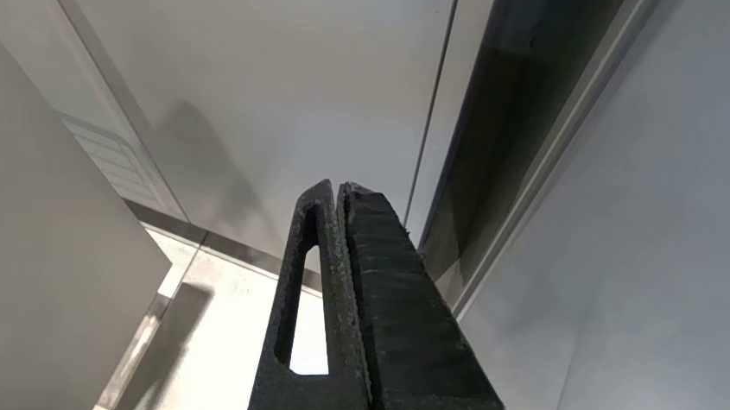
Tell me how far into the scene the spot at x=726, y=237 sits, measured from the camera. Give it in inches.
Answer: 9.7 inches
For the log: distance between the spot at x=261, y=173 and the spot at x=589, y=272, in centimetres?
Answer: 35.7 centimetres
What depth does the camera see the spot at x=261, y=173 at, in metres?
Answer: 0.574 metres
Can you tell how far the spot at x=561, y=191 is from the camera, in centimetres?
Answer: 26.0 centimetres
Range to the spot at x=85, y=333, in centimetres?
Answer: 61.7 centimetres
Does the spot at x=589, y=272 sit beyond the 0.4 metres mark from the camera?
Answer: no
